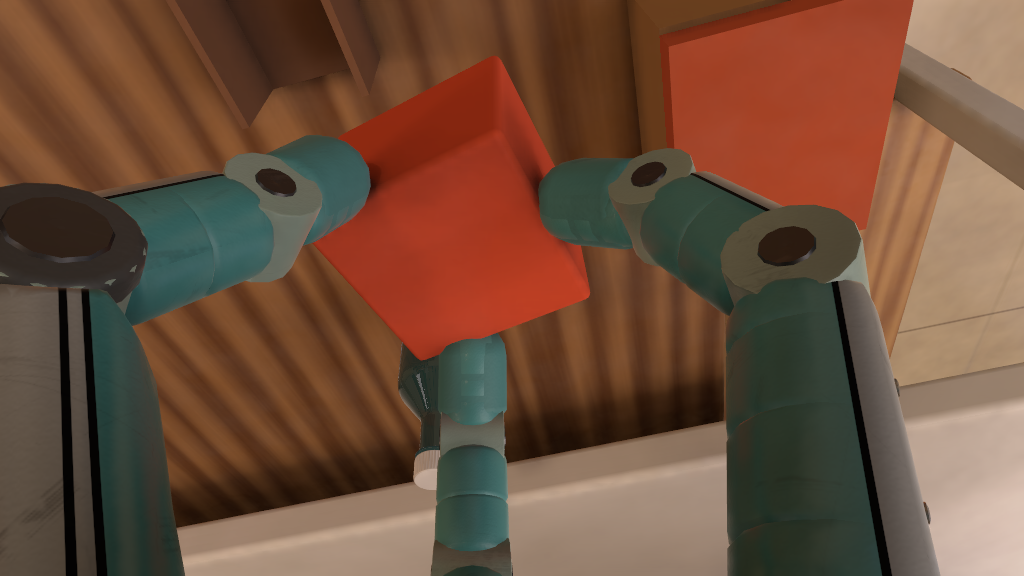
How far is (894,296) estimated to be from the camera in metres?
1.29

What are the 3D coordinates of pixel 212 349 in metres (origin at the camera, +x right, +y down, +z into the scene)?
(-0.320, 0.066, 0.614)

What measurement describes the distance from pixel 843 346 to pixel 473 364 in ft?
0.31

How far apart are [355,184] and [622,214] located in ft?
0.17

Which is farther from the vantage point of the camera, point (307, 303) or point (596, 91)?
point (307, 303)

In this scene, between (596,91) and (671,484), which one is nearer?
(596,91)

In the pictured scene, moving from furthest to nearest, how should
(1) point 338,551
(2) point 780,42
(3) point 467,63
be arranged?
(1) point 338,551 → (3) point 467,63 → (2) point 780,42

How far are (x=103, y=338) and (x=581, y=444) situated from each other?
0.76 m

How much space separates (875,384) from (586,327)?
0.57 m

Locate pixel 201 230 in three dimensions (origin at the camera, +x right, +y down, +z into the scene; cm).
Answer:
(-4.4, -0.8, 8.1)

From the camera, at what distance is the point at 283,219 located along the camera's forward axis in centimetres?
9.2

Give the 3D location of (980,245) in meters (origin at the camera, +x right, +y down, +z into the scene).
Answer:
(1.291, -0.117, 1.582)

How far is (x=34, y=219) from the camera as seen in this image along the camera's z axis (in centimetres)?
6.5

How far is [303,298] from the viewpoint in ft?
1.89

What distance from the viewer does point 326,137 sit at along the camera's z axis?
0.12 meters

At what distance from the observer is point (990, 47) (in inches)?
47.94

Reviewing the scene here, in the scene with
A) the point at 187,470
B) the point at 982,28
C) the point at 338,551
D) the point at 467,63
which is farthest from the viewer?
the point at 982,28

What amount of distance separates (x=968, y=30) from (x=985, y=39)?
0.05 m

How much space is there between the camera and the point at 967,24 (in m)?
1.18

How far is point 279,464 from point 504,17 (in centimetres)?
62.8

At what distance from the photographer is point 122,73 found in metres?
0.42

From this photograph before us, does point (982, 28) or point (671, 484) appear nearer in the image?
point (671, 484)

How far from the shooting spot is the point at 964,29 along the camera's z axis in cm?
118.9
